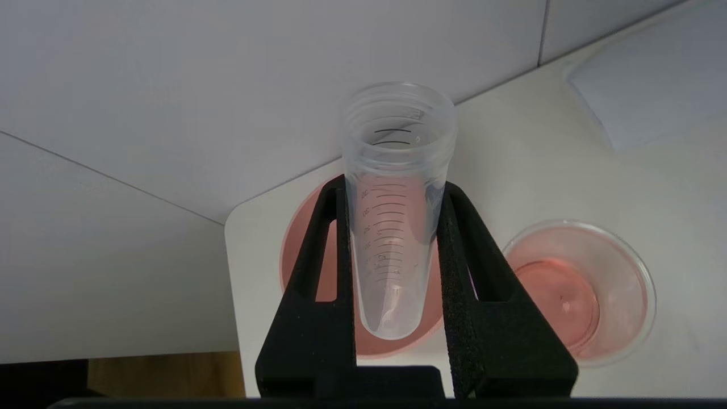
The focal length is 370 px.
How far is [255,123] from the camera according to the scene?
1.062 ft

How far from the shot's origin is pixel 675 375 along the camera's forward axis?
257 mm

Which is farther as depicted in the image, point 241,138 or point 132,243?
point 132,243

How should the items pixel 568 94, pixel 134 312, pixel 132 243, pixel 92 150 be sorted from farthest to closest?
pixel 134 312
pixel 132 243
pixel 568 94
pixel 92 150

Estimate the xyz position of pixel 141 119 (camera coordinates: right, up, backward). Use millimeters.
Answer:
(-168, 64, -280)

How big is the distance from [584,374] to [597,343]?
25 millimetres

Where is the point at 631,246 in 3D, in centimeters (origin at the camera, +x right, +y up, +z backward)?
(21.8, -3.6, -29.1)

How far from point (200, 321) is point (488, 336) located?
767mm

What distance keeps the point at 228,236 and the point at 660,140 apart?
434 millimetres

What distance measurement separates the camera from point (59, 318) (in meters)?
0.498

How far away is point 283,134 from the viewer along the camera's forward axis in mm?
347

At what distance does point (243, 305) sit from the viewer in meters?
0.390

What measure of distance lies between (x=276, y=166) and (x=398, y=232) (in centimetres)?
29.7

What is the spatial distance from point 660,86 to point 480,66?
15.5 centimetres

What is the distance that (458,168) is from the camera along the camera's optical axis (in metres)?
0.359

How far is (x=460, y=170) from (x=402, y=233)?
0.859 feet

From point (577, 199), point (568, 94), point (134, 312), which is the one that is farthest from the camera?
point (134, 312)

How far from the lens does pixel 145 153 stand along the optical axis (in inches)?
12.21

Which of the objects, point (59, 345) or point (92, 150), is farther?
point (59, 345)

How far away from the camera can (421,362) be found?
0.320 metres

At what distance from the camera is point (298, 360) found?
6.7 centimetres

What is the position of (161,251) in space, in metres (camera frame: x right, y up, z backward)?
(-0.247, -0.063, -0.455)
